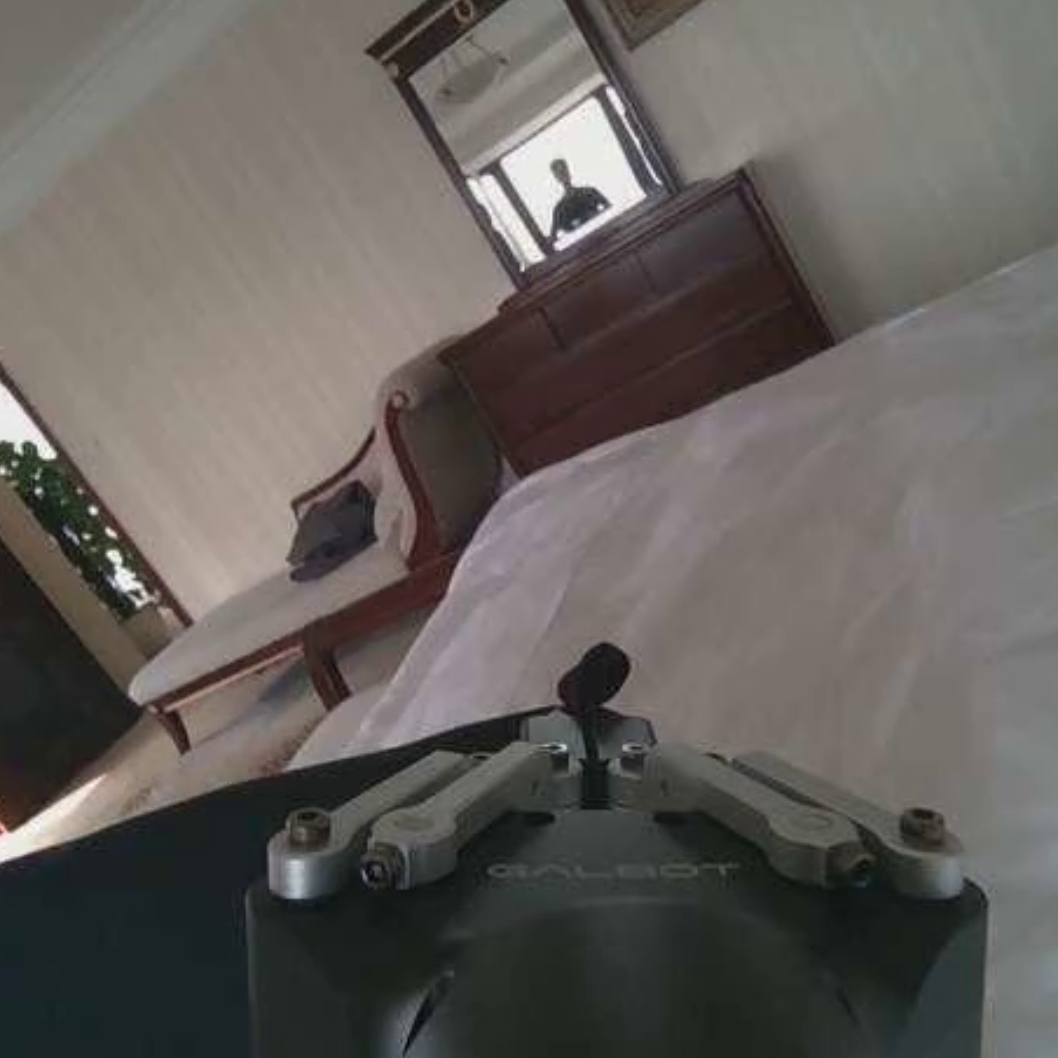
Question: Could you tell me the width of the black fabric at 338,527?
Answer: 1.3 feet

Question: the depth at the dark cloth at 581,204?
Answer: 10.8 feet

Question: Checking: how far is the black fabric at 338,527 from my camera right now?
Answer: 11.3 feet

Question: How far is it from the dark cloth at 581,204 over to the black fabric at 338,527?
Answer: 4.9 feet

